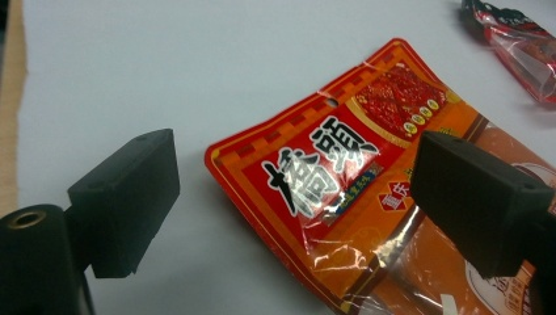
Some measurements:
[request] Estimate the distance between the camera and point (x=329, y=248). I need it in meters. Format: JSON
[reply] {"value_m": 0.116}
[request] depth from camera for point (x=500, y=36)
I need it in meters. Format: JSON
[reply] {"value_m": 0.255}
[request] What's the distance to point (x=54, y=22) from the camera position, in meters? Format: JSON
[reply] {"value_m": 0.158}
